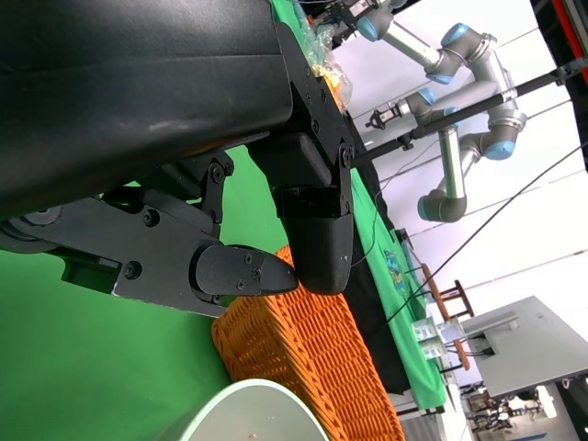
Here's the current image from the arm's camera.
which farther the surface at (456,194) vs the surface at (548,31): the surface at (548,31)
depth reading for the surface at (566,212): 1.72 m
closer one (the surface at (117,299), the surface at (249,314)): the surface at (117,299)
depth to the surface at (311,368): 0.29 m
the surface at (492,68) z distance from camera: 1.46 m
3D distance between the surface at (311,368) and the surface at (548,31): 4.91 m
